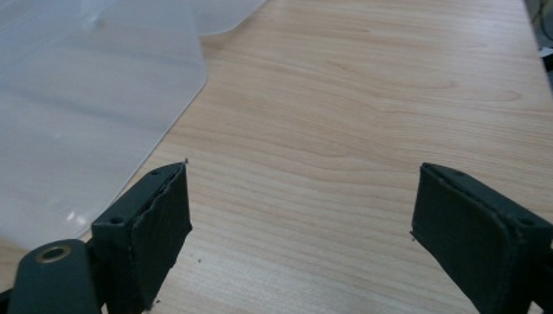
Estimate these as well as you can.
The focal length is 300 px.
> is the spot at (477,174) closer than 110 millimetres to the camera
No
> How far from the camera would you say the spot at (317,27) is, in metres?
0.285
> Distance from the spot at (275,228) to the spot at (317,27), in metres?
0.208
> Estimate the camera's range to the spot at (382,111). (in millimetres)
210
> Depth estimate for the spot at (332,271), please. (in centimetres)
14.2
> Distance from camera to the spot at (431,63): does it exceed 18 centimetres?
Yes
